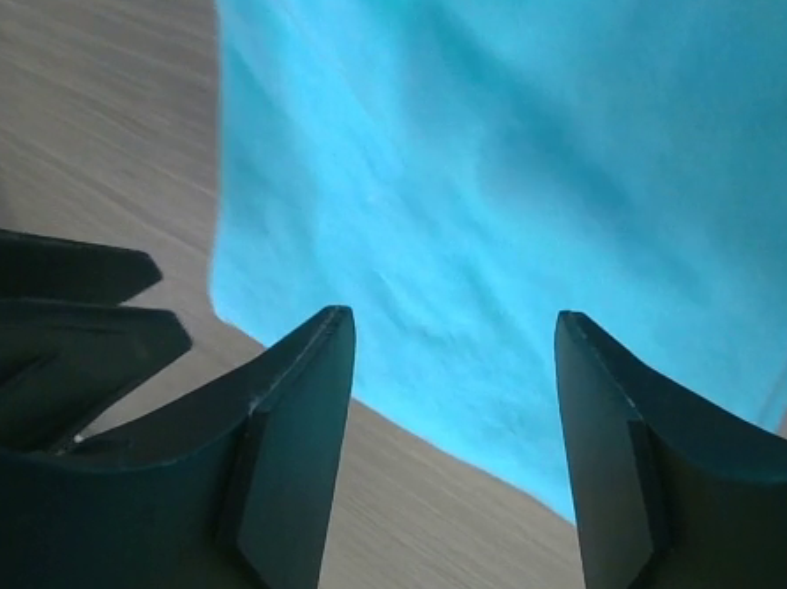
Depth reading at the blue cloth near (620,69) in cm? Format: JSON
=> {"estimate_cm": 16.6}
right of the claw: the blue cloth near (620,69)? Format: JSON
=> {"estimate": true}
